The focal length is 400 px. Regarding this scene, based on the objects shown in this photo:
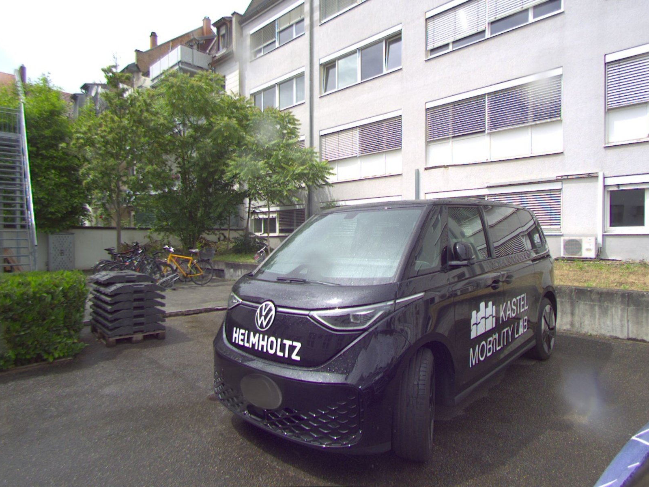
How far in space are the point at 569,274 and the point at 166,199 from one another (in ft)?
41.7

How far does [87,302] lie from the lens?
18.6 ft

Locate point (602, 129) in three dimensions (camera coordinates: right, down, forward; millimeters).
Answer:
(7252, -2866, 10516)

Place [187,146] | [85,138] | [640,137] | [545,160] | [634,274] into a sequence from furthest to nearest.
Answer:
[187,146] → [85,138] → [545,160] → [640,137] → [634,274]

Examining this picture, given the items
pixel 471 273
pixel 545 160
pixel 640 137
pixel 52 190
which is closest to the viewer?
pixel 471 273

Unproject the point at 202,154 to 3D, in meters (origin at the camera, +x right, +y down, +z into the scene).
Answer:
(-4.34, -3.04, 14.19)

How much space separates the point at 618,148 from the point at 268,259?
1055cm

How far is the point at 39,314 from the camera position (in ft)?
15.7

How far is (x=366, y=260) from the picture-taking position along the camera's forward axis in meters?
5.09

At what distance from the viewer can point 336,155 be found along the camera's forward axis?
1716cm

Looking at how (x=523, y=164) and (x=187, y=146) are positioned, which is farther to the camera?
(x=187, y=146)

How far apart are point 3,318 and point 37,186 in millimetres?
13132

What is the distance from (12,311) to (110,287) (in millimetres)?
1343

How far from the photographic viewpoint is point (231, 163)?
12896mm

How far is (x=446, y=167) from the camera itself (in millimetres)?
13605

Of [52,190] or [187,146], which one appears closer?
[187,146]

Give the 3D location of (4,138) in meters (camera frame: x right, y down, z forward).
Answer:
(-9.92, -3.13, 12.35)

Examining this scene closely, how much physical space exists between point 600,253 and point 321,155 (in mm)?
11118

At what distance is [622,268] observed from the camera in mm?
8374

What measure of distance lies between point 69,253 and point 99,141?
20.1 feet

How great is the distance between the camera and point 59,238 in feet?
51.0

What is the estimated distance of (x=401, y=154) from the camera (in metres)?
15.0

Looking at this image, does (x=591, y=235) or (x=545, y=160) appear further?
(x=545, y=160)
